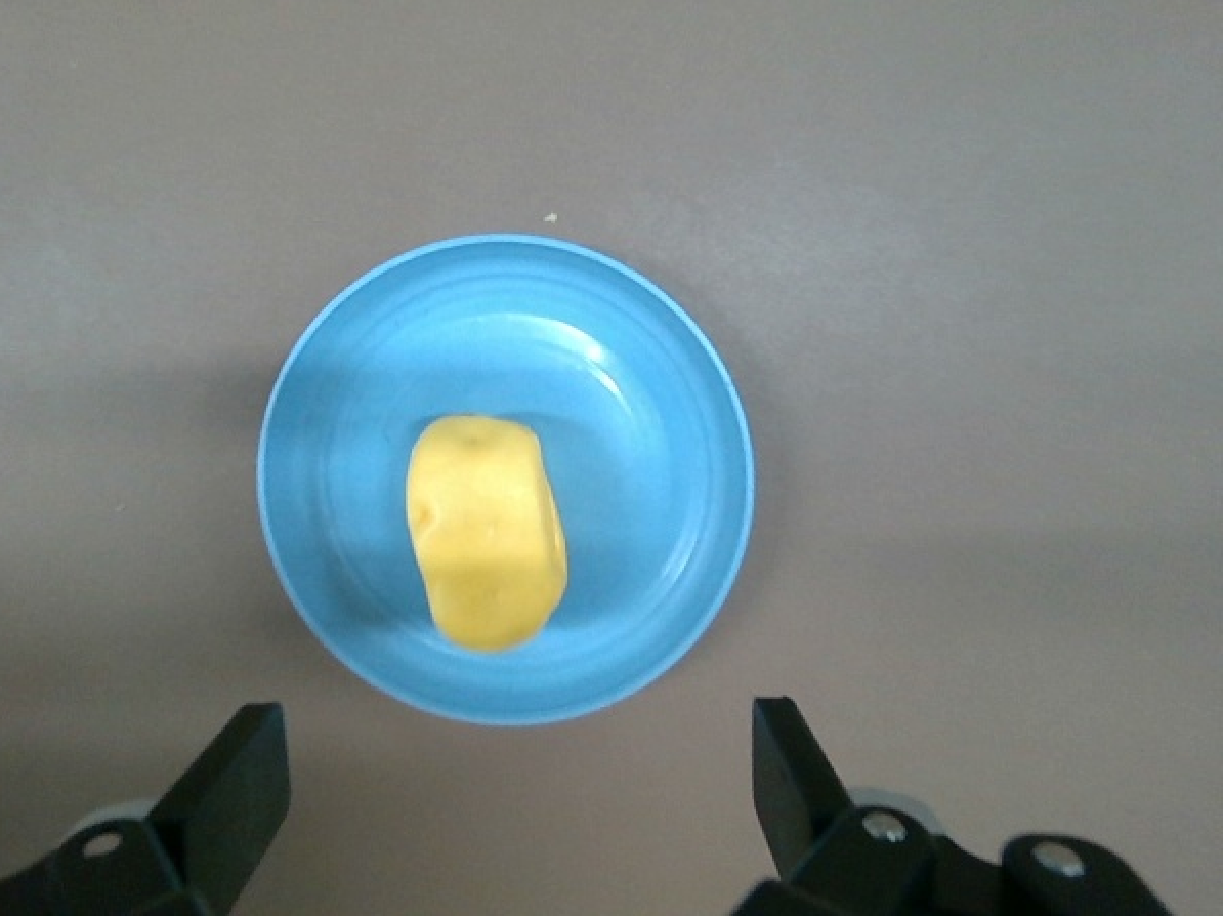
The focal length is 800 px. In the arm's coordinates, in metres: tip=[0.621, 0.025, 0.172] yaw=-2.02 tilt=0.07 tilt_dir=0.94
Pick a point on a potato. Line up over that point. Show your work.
Potato: pixel (486, 533)
Going straight down, the gripper lands at: (565, 544)
Error right in the image ≈ -0.028 m
Error up in the image ≈ 0.009 m
Image right, in the arm's axes = (cos(yaw), sin(yaw)) = (cos(-2.02), sin(-2.02)) = (-0.434, -0.901)
Image up, in the arm's axes = (-sin(yaw), cos(yaw)) = (0.901, -0.434)
Move = error right * image right + error up * image up = -0.028 * (-0.434, -0.901) + 0.009 * (0.901, -0.434) = (0.020, 0.021) m
Goal = tip + move = (0.621, 0.025) + (0.020, 0.021) = (0.641, 0.046) m
Length of the move = sqrt(0.020^2 + 0.021^2) = 0.029 m
Lined up already (within 0.02 m)? 0.029 >= 0.02, so no
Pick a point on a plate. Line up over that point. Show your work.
Plate: pixel (693, 404)
Going straight down, the gripper lands at: (565, 544)
Error right in the image ≈ 0.050 m
Error up in the image ≈ 0.053 m
Image right, in the arm's axes = (cos(yaw), sin(yaw)) = (cos(-2.02), sin(-2.02)) = (-0.434, -0.901)
Image up, in the arm's axes = (-sin(yaw), cos(yaw)) = (0.901, -0.434)
Move = error right * image right + error up * image up = 0.050 * (-0.434, -0.901) + 0.053 * (0.901, -0.434) = (0.026, -0.068) m
Goal = tip + move = (0.621, 0.025) + (0.026, -0.068) = (0.647, -0.043) m
Length of the move = sqrt(0.026^2 + (-0.068)^2) = 0.073 m
Lined up already (within 0.02 m)? 0.073 >= 0.02, so no
